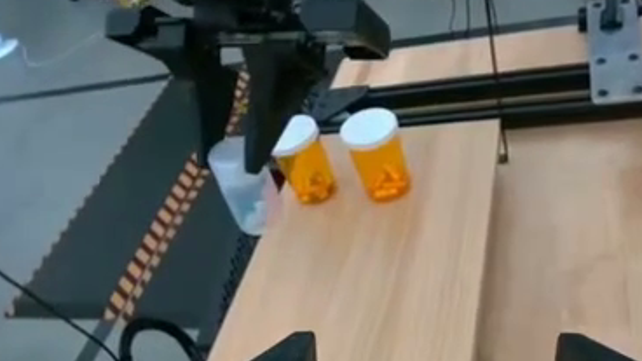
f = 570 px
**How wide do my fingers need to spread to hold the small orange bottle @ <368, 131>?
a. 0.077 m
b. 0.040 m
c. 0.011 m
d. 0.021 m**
b

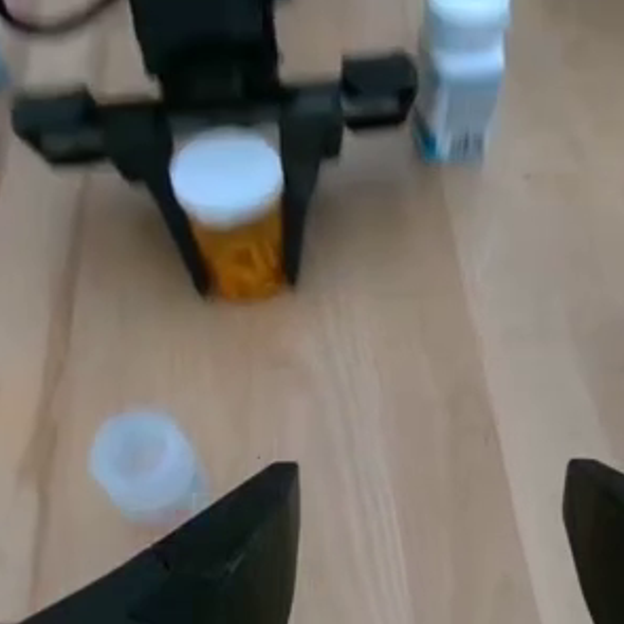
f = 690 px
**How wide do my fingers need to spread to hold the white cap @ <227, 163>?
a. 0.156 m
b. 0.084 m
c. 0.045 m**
c

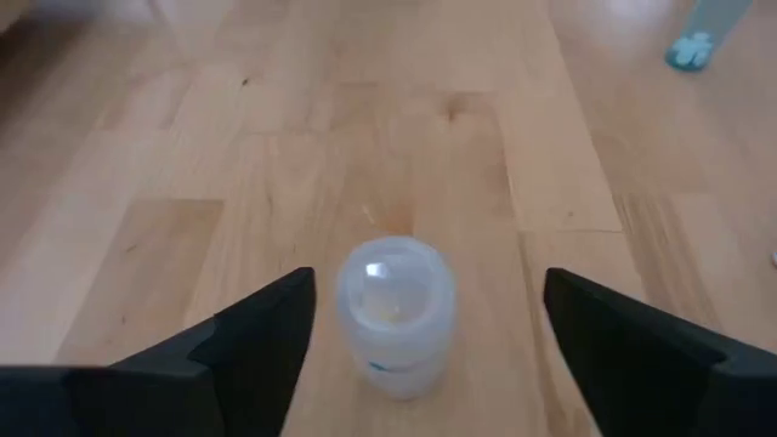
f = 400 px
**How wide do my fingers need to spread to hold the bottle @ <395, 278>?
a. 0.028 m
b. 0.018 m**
a

